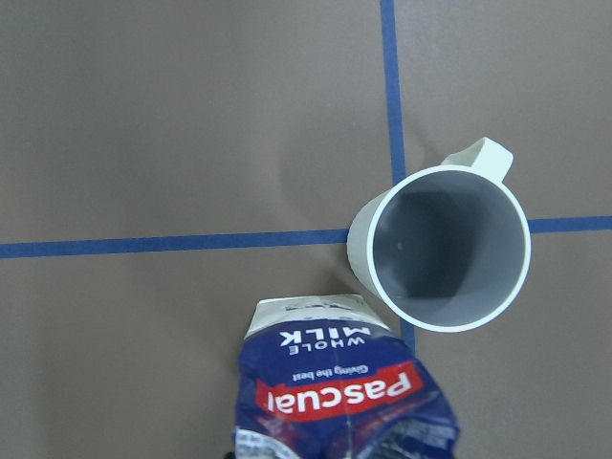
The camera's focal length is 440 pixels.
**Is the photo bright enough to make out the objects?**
Yes, the lighting is a bit dim but even, and the objects are easy to make out.

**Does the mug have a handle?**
Yes, the mug has a handle.

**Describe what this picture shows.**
A white mug and a blue, red and white Pascual whole milk package are seen from above on a grey-brown surface with crossing blue lines.

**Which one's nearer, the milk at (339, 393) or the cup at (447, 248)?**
The milk

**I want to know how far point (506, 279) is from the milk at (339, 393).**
4.6 inches

